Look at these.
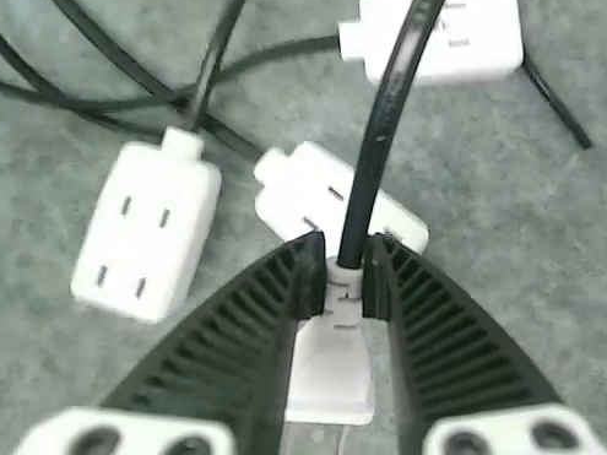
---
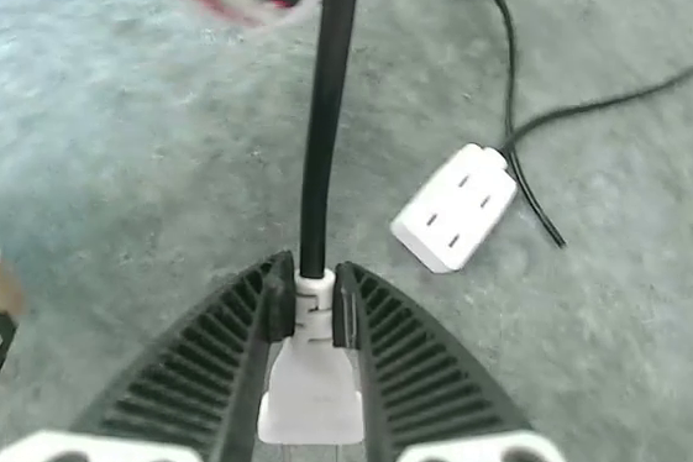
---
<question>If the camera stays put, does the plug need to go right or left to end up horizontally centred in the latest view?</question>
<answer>Left.</answer>
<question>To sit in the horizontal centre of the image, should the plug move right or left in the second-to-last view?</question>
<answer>Right.</answer>
